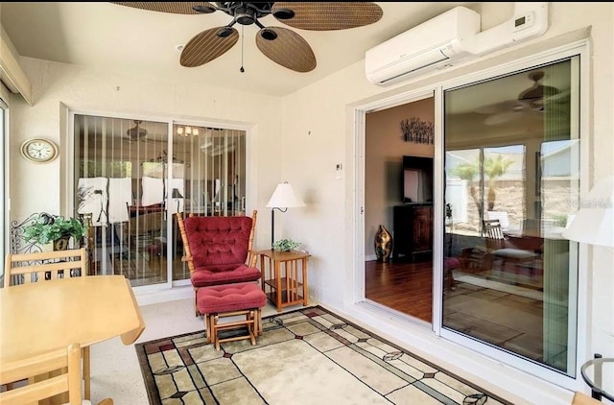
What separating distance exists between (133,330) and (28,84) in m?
2.95

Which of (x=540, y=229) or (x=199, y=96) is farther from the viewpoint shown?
(x=199, y=96)

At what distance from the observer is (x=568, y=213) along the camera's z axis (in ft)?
7.03

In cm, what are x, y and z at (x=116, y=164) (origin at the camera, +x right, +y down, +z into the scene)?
(-220, -44, 396)

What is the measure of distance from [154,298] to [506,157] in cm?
384

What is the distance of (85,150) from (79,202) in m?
0.58

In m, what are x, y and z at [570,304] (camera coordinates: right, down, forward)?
(1.63, 0.63, 2.12)

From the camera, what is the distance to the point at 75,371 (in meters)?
1.02

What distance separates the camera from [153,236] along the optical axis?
13.7 ft

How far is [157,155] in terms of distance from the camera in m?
4.18

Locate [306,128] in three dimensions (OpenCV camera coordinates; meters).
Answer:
(-0.01, -0.94, 4.34)

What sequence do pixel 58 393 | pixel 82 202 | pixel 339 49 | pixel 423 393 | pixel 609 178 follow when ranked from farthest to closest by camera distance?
pixel 82 202
pixel 339 49
pixel 423 393
pixel 609 178
pixel 58 393

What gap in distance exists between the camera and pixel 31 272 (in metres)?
2.25

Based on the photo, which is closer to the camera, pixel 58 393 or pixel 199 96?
pixel 58 393

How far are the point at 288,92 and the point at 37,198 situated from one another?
3024 mm

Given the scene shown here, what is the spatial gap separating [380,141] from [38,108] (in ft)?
15.8

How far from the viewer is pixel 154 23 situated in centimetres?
264

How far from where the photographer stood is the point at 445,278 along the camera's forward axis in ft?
9.48

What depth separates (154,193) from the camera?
416cm

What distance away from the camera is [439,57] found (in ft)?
7.80

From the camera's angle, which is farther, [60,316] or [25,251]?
[25,251]

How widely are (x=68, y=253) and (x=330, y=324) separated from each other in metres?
2.26

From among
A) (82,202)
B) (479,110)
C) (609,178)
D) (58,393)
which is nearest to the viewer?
(58,393)
